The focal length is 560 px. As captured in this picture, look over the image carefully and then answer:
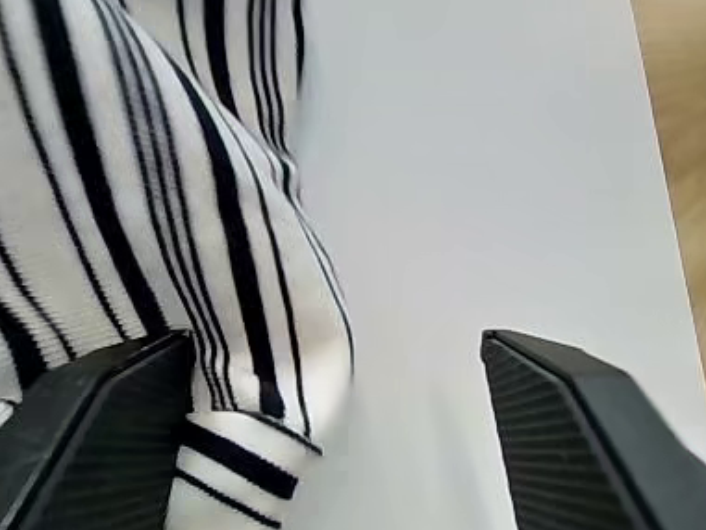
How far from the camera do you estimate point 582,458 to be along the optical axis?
0.062 m

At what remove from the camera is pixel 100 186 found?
0.083m

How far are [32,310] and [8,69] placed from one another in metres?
0.032

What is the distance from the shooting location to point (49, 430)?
63 mm

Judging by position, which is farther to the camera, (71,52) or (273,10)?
(273,10)

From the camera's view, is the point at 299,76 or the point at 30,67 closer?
the point at 30,67

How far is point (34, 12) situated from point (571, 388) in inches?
3.28

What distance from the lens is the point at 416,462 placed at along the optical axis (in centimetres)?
12.3

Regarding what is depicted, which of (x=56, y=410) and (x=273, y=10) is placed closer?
(x=56, y=410)

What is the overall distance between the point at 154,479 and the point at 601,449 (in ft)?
0.199

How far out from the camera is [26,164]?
0.257ft

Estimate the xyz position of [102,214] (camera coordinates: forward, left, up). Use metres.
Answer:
(0.084, 0.037, 0.007)

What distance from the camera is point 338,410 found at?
105 mm

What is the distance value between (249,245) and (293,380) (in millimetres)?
25

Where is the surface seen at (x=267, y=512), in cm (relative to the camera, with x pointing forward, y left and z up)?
(9.0, 1.4, -4.1)

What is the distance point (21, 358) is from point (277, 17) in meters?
0.080

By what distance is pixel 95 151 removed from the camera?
8.2cm

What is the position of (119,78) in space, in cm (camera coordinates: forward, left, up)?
(8.3, 3.3, 2.6)

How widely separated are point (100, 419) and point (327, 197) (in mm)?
67

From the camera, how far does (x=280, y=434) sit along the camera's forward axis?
9.5 cm

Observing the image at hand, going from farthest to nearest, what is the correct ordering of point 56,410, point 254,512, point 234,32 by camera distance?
point 234,32
point 254,512
point 56,410

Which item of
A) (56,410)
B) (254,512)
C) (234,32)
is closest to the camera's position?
(56,410)

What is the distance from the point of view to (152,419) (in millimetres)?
81
